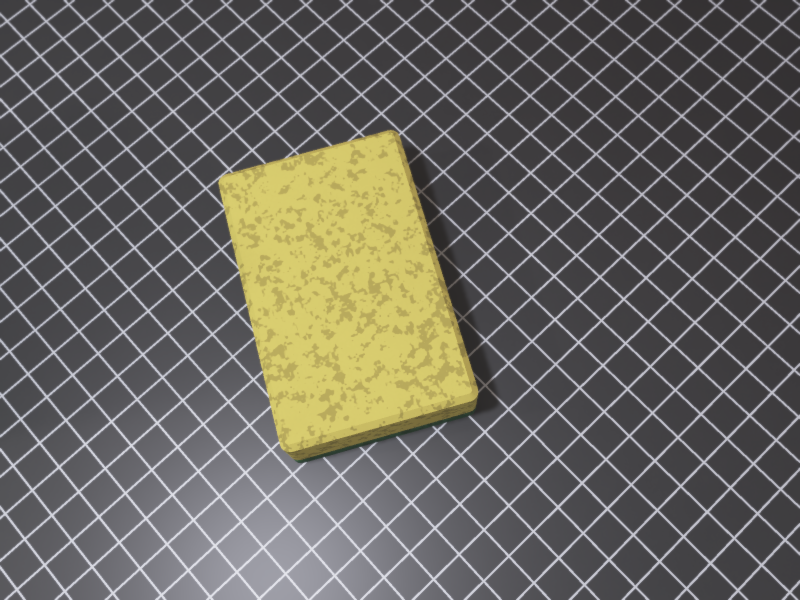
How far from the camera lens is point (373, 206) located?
300 millimetres

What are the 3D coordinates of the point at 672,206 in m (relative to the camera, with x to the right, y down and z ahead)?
(0.096, -0.033, 0.324)

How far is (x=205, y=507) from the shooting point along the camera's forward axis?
30.0 centimetres

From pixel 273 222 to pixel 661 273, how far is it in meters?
0.133

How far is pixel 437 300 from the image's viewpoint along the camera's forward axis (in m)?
0.289

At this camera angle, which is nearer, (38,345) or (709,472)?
(709,472)

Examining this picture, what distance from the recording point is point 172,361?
31.5 cm

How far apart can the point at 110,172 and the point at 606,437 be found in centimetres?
20.0

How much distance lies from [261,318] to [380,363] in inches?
1.59

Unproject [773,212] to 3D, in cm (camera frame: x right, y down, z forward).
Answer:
(13.0, -3.1, 32.2)

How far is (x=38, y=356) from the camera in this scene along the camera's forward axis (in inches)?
12.53

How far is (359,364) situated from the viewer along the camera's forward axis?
11.18 inches

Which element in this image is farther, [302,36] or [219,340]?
[302,36]

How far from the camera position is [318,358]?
28.5 centimetres

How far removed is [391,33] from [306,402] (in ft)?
0.499

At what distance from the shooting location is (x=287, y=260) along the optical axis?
0.296 m

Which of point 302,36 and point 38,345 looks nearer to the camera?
point 38,345

